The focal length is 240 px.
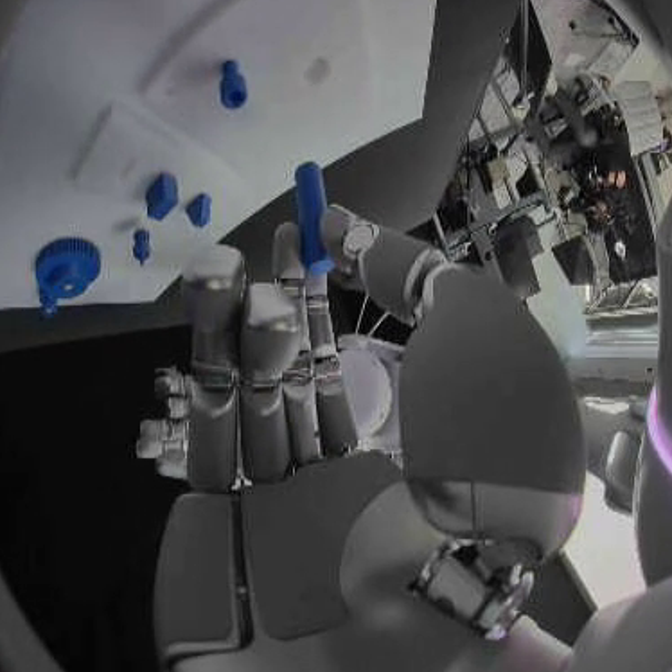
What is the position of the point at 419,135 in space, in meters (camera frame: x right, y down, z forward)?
(0.088, -0.175, 0.215)

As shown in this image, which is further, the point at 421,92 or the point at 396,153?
the point at 396,153

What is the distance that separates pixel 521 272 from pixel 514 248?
11.1 centimetres

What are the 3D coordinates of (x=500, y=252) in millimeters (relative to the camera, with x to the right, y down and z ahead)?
(898, -360, 1090)

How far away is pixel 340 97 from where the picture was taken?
0.137m

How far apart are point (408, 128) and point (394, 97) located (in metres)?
0.054

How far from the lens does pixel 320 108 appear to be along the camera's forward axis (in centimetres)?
14.0

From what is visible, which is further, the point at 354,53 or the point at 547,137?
the point at 547,137

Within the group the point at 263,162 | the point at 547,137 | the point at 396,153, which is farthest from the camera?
the point at 547,137

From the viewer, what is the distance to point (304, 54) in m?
0.095

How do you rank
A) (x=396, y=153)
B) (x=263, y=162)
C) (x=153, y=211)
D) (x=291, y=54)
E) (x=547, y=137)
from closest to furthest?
1. (x=291, y=54)
2. (x=153, y=211)
3. (x=263, y=162)
4. (x=396, y=153)
5. (x=547, y=137)

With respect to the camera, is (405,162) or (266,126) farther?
(405,162)

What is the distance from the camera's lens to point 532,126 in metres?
1.318

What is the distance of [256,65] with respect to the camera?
91 mm

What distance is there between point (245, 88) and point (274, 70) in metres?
0.028

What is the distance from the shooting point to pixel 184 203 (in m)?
0.164

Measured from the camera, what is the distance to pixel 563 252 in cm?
203.5

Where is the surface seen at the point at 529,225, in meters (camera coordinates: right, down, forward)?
(1.081, -0.489, 1.017)

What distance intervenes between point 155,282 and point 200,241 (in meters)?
0.090

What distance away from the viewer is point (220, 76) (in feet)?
0.285

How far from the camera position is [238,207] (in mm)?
212

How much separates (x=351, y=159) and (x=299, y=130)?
0.083 metres

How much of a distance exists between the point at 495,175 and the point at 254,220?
4.377 feet
